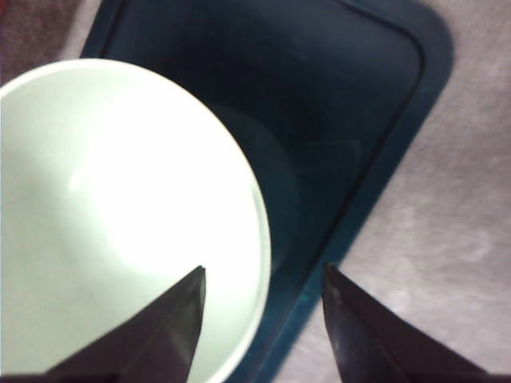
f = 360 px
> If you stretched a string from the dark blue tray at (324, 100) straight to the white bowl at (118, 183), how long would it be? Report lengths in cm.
10.7 centimeters
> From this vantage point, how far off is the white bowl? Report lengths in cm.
17.8 centimeters
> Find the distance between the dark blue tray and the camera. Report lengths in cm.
16.4 centimeters
